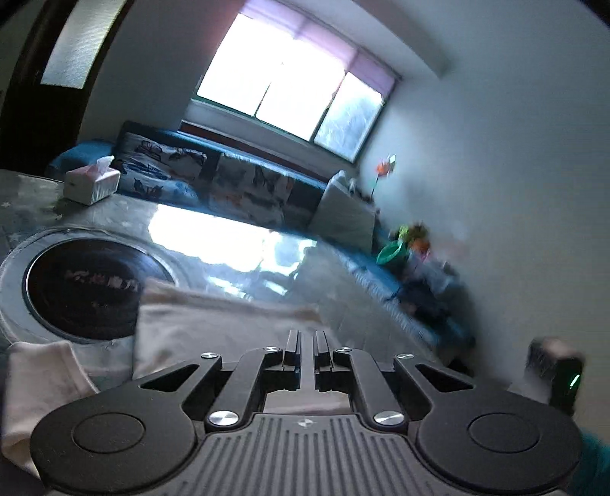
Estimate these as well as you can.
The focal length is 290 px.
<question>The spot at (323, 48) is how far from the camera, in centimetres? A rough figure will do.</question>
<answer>234 centimetres</answer>
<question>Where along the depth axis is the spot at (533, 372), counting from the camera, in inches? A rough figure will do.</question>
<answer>8 inches</answer>
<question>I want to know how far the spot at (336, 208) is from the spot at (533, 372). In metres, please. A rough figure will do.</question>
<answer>2.25 metres</answer>
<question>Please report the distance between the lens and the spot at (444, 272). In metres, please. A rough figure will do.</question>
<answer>1.97 metres</answer>
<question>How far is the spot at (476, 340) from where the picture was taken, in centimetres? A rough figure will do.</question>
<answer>178 centimetres</answer>
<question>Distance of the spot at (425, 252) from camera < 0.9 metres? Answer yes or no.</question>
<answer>no</answer>
